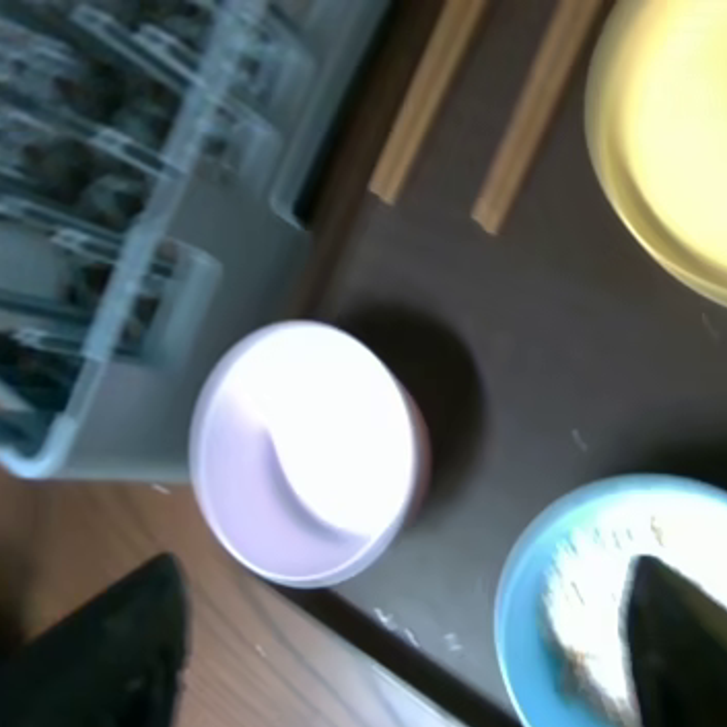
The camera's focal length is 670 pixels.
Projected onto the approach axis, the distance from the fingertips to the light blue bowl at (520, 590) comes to 14.0 centimeters.
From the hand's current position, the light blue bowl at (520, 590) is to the right.
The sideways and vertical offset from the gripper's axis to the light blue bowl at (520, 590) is 4.9 centimeters right and 12.5 centimeters down.
